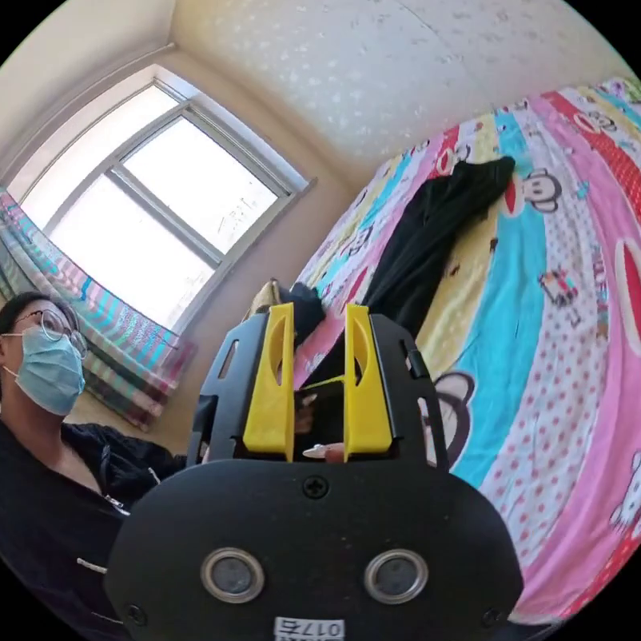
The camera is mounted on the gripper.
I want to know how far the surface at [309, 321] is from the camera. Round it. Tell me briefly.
71 cm from the camera.

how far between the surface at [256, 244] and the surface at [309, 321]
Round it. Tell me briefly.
roughly 105 cm

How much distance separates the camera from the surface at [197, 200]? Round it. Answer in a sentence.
The depth is 143 cm.

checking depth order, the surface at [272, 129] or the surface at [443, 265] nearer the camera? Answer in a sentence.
That would be the surface at [443, 265].

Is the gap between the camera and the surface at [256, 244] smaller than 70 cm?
no

